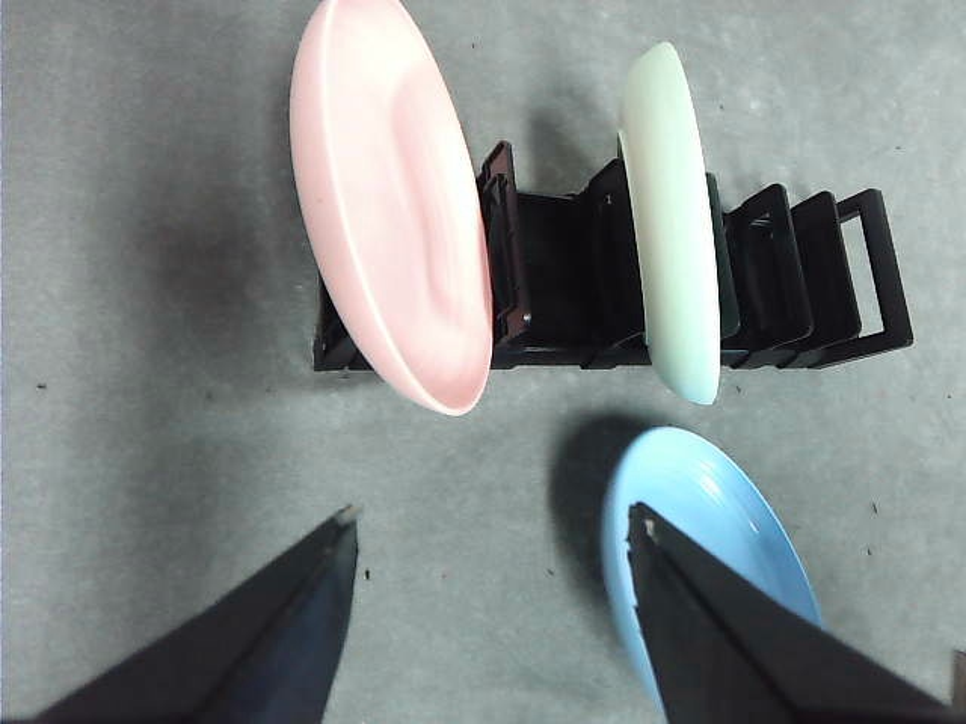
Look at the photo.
### I want to point straight at the pink plate located at (381,157). In my camera view, up or down? Answer in JSON.
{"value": "up"}

### Is the blue plate located at (672,471) located on the left relative to the gripper in this image? Answer in JSON.
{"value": false}

### Side of the pink plate located at (381,157) with respect to the end effector: left or right? Answer in JSON.
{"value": "left"}

### if the hand moves 10 cm straight ahead, does it still fall short of the pink plate located at (381,157)
Answer in JSON.
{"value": true}

